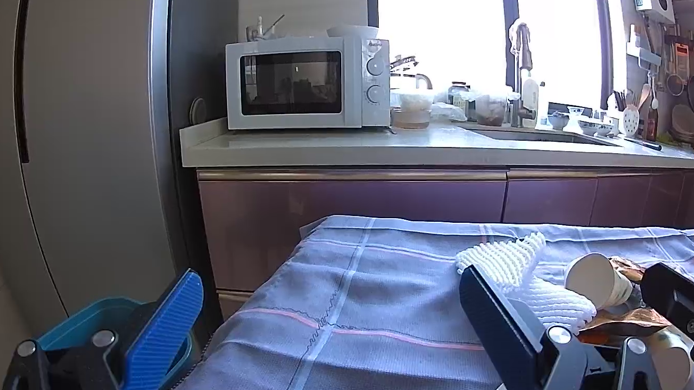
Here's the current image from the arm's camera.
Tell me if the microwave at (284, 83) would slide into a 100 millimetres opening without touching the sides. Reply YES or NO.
NO.

